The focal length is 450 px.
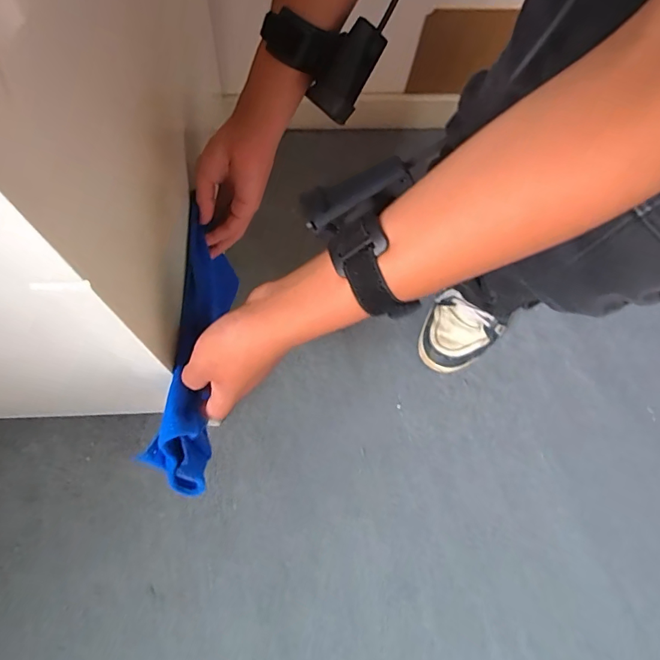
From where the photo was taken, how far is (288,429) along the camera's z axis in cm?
69.0

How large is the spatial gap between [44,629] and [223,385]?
50.6 centimetres

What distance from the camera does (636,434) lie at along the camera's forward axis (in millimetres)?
725

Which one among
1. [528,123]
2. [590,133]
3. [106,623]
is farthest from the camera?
[106,623]

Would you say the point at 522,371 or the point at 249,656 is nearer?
the point at 249,656

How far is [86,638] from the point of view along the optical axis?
57.9 centimetres

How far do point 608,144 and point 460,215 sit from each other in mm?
64

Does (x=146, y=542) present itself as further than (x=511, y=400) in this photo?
No

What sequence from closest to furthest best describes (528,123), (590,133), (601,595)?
1. (590,133)
2. (528,123)
3. (601,595)

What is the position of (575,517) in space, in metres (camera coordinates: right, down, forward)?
(0.341, 0.261, 0.697)

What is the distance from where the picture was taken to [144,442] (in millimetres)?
647

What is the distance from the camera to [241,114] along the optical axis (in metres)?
0.40

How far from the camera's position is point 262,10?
2.173 feet

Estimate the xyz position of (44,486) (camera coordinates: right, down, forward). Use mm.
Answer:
(-398, 215, 616)

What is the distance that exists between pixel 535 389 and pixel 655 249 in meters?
0.47

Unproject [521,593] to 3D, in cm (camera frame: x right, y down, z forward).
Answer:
(24.8, 34.3, 65.4)

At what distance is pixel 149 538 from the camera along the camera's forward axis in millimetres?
616

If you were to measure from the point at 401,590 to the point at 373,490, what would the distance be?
0.12m

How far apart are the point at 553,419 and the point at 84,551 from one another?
27.18 inches

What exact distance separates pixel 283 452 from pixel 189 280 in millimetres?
347

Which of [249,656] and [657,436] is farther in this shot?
[657,436]

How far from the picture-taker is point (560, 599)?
2.163 ft

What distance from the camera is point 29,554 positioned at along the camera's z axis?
1.958 ft
